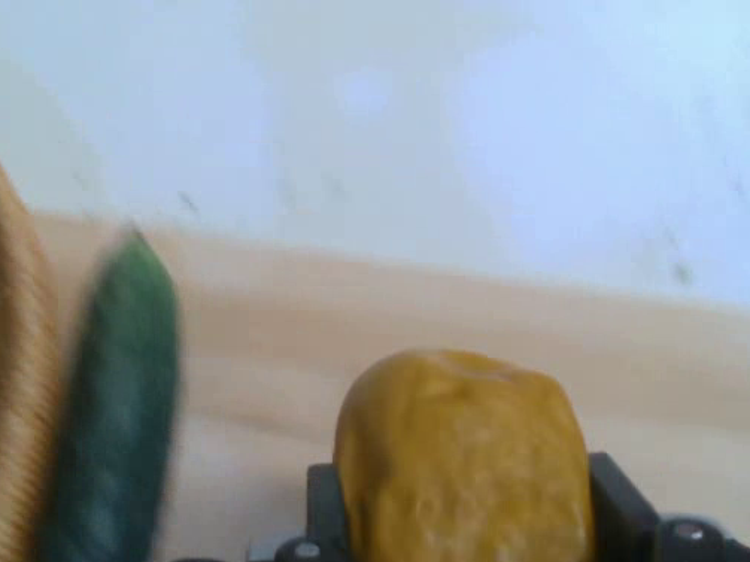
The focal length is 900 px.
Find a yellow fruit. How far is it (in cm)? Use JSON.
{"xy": [468, 494], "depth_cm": 15.4}
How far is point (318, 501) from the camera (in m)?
0.162
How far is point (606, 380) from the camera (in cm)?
32.0
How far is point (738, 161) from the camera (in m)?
0.360
